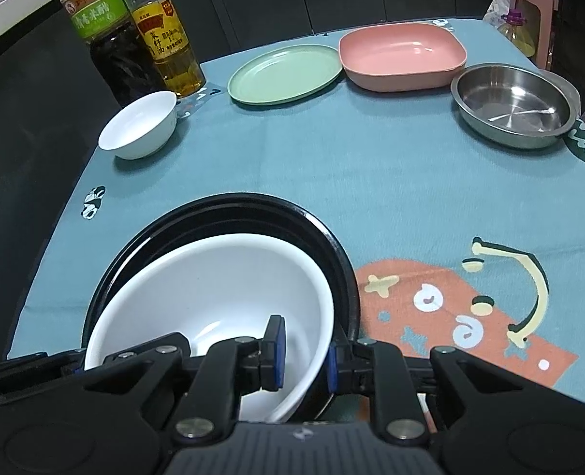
Please verify whether the lens is less than 10 cm from the spot at pixel (199, 221). Answer yes or no.
Answer:
No.
Please verify whether the lens is less than 31 cm from the spot at pixel (92, 354). Answer yes or no.
Answer:
Yes.
Please verify whether the lens is less than 40 cm from the spot at pixel (67, 136). Answer yes or no.
Answer:
No.
